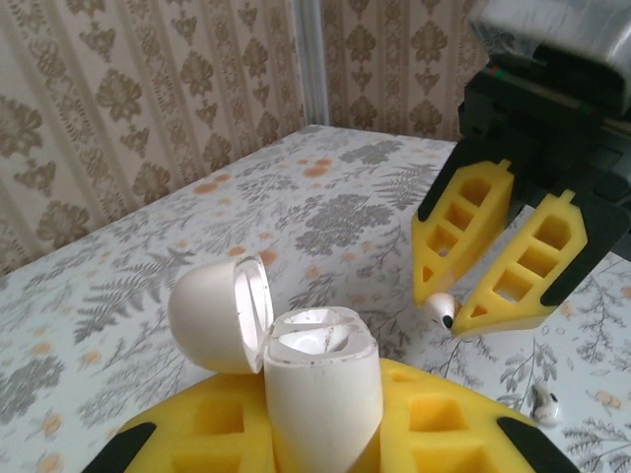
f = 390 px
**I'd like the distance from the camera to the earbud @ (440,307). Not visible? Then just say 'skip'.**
Looks like 6.0 inches.

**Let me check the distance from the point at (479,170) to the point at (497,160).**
About 0.3 inches apart.

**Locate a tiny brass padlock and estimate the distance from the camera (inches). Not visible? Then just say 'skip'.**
skip

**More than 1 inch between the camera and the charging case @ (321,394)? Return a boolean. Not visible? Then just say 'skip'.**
True

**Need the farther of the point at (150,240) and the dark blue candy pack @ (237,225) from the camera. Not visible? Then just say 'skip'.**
skip

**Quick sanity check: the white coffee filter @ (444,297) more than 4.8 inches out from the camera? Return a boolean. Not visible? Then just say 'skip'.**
skip

